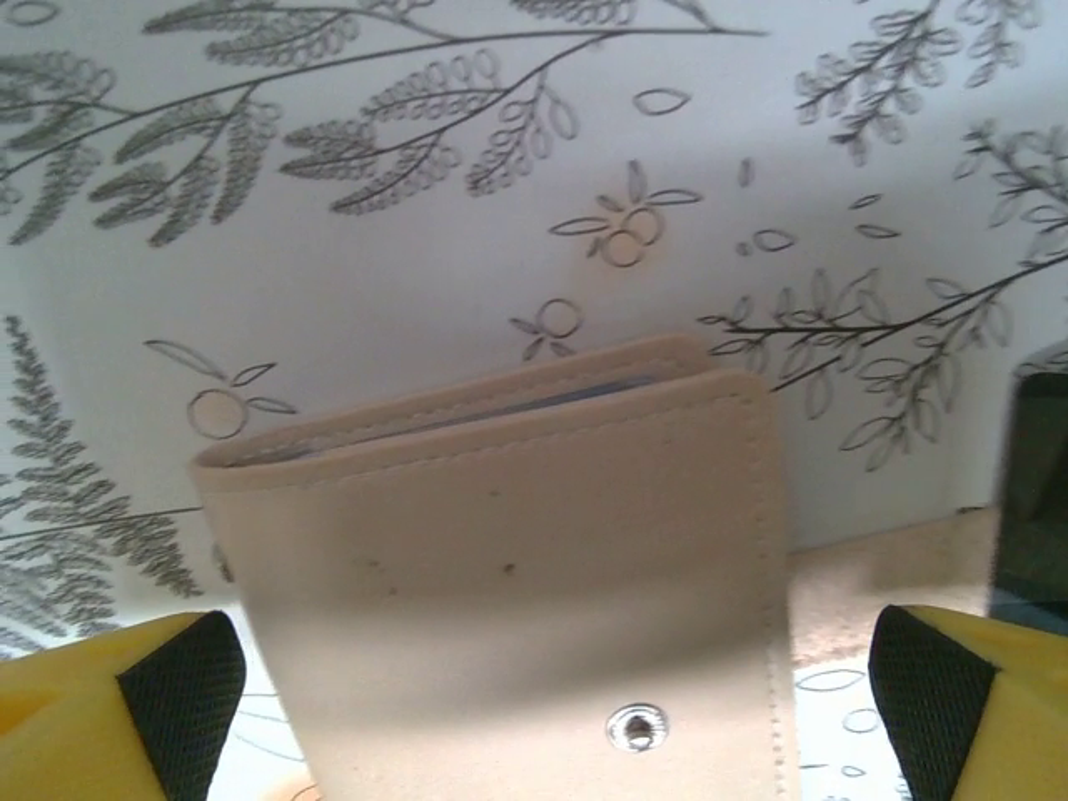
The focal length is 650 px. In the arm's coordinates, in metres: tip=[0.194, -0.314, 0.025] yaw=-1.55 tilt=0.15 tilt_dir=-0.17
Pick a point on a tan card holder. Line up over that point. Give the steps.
Tan card holder: at (488, 566)
Going straight down, the gripper lands at: (552, 639)
Error right in the picture ≈ -0.008 m
Error up in the picture ≈ 0.014 m
Picture right, in the arm's axes = (cos(yaw), sin(yaw)) = (cos(-1.55), sin(-1.55)) = (0.021, -1.000)
Picture up, in the arm's axes = (-sin(yaw), cos(yaw)) = (1.000, 0.021)
Move = error right * picture right + error up * picture up = -0.008 * (0.021, -1.000) + 0.014 * (1.000, 0.021) = (0.014, 0.008) m
Goal = tip + move = (0.194, -0.314) + (0.014, 0.008) = (0.208, -0.306) m
Length of the move = sqrt(0.014^2 + 0.008^2) = 0.016 m
Lined up to begin with (within 0.02 m)? 0.016 < 0.02, so yes
